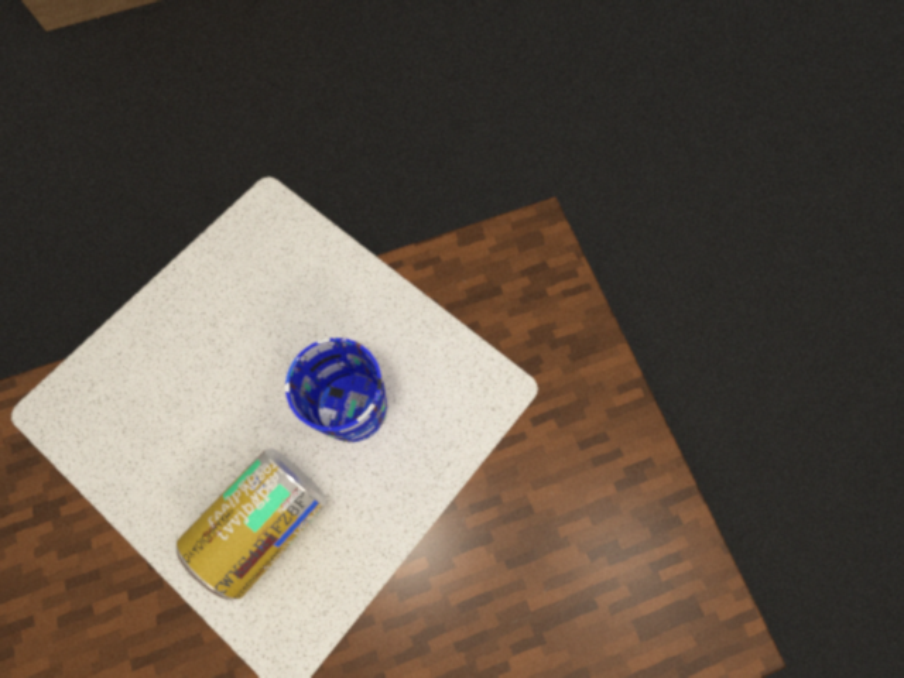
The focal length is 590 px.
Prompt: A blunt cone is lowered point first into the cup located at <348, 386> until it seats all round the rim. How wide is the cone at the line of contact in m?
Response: 0.074

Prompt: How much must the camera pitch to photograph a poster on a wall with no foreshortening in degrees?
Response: 71

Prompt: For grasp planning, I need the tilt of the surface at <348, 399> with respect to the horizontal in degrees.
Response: 0

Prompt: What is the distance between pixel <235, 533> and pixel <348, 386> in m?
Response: 0.169

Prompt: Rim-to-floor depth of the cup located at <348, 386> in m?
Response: 0.093

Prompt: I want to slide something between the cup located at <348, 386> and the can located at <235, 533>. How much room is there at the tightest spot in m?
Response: 0.037

